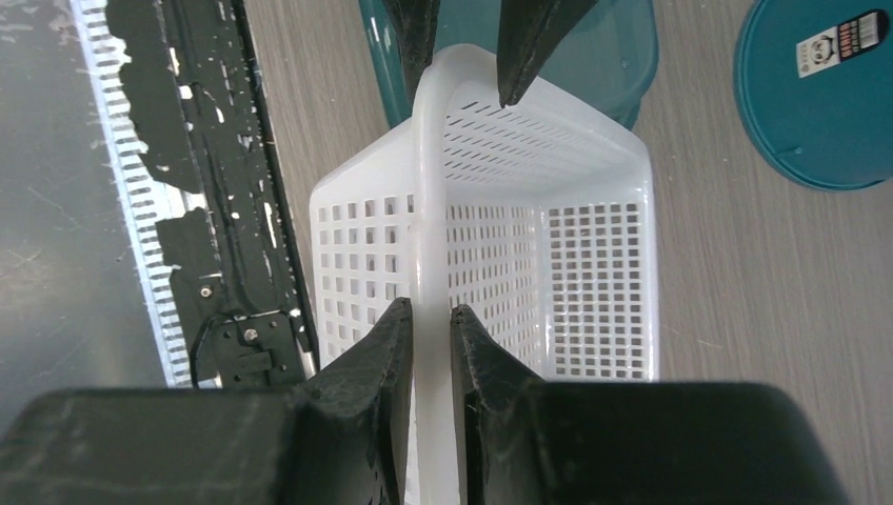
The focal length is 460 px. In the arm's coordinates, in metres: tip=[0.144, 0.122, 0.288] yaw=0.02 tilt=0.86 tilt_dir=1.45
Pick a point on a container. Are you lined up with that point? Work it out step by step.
Container: at (516, 170)
Where the gripper would land if lowered vertically: (431, 313)
Error right in the picture ~ 0.064 m
Error up in the picture ~ 0.065 m
Picture right, in the arm's axes = (cos(yaw), sin(yaw)) = (cos(0.02), sin(0.02)) = (1.000, 0.020)
Picture up, in the arm's axes = (-sin(yaw), cos(yaw)) = (-0.020, 1.000)
Move = error right * picture right + error up * picture up = 0.064 * (1.000, 0.020) + 0.065 * (-0.020, 1.000) = (0.063, 0.066) m
New position = tip + move = (0.144, 0.122) + (0.063, 0.066) = (0.207, 0.188) m
Length of the move = sqrt(0.063**2 + 0.066**2) = 0.091 m
Lined up (within 0.02 m)? 0.091 >= 0.02, so no
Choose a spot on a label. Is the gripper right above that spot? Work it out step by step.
Label: at (857, 36)
Where the gripper would land if lowered vertically: (431, 313)
Error right in the picture ~ 0.358 m
Error up in the picture ~ 0.187 m
Picture right, in the arm's axes = (cos(yaw), sin(yaw)) = (cos(0.02), sin(0.02)) = (1.000, 0.020)
Picture up, in the arm's axes = (-sin(yaw), cos(yaw)) = (-0.020, 1.000)
Move = error right * picture right + error up * picture up = 0.358 * (1.000, 0.020) + 0.187 * (-0.020, 1.000) = (0.354, 0.194) m
New position = tip + move = (0.144, 0.122) + (0.354, 0.194) = (0.498, 0.316) m
Length of the move = sqrt(0.354**2 + 0.194**2) = 0.404 m
Lined up (within 0.02 m)? 0.404 >= 0.02, so no
